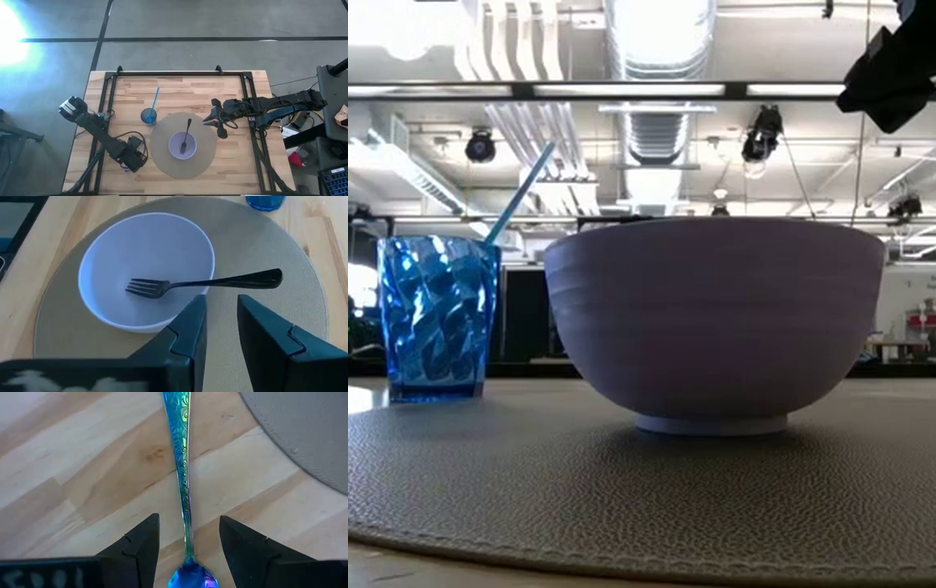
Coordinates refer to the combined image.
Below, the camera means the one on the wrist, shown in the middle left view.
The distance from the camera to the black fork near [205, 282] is 25.3 cm.
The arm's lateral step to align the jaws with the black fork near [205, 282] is 0.9 cm left.
